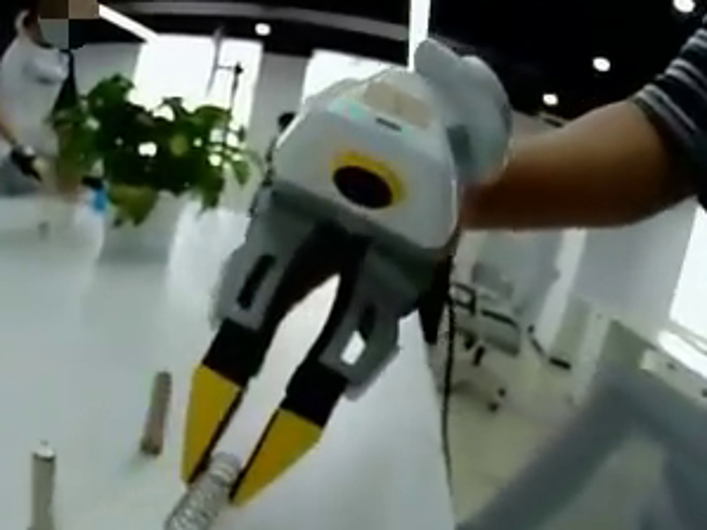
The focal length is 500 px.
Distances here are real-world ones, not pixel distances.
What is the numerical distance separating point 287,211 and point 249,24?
17.553 ft

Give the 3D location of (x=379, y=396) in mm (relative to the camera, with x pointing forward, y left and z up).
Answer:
(516, -30, -135)

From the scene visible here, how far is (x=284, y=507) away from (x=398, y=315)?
157 mm

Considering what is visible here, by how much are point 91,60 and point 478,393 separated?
504.4 centimetres

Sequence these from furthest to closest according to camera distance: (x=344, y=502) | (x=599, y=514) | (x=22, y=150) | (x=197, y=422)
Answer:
(x=22, y=150), (x=344, y=502), (x=599, y=514), (x=197, y=422)

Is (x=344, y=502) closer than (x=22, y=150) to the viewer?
Yes

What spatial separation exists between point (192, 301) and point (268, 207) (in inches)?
18.92

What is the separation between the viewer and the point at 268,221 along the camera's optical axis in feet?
0.711

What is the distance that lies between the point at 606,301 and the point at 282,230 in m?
4.645

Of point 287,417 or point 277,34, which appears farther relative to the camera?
point 277,34

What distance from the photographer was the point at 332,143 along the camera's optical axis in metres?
0.172

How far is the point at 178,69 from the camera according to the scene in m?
4.864

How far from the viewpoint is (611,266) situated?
13.940 feet

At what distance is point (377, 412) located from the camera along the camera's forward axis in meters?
0.474

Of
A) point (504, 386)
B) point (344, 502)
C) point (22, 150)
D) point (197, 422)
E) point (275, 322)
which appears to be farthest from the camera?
point (504, 386)

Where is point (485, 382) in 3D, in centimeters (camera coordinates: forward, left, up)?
(354.7, -100.6, -80.5)

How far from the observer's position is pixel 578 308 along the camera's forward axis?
440.9 centimetres

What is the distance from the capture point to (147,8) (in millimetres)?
4460

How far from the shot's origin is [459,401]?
3.048 m

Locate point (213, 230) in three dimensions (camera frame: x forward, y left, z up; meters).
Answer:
(1.389, 0.393, 0.102)

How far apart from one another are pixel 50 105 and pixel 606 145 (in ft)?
4.988

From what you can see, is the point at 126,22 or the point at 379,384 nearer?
the point at 379,384

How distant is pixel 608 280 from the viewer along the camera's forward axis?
4.230m
